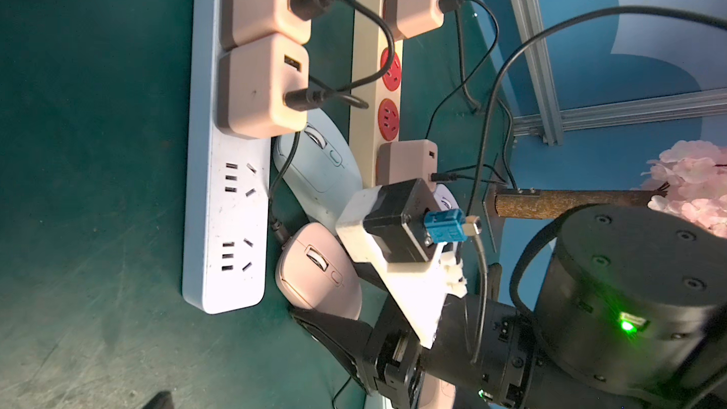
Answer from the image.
Query: Tap the small blue connector block at x=443, y=222 on its side nearest the white power strip at x=227, y=166. Does it scoot right or left as the camera sees it?
Result: right
Query: After a pan to centre the white power strip at x=227, y=166 that goes twice as far as needed, on which side of centre does the white power strip at x=227, y=166 end up, right or left?
Result: right
